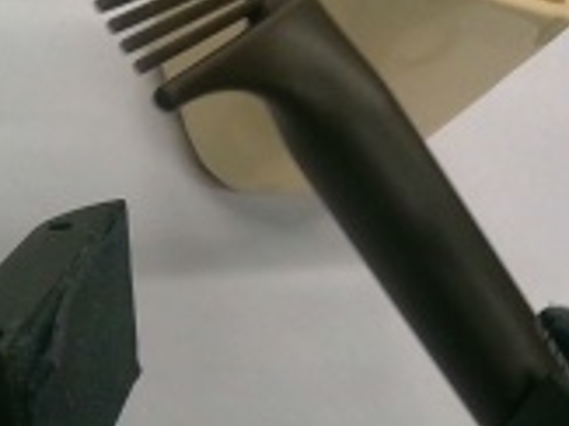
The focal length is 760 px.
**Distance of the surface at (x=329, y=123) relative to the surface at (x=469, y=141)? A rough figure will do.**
~0.30 m

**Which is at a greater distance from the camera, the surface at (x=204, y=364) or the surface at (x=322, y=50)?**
the surface at (x=204, y=364)

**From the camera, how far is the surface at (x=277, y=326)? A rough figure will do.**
~0.25 m

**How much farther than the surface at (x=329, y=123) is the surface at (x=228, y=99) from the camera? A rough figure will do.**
~0.13 m

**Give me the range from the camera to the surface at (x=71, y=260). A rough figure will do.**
~0.08 m

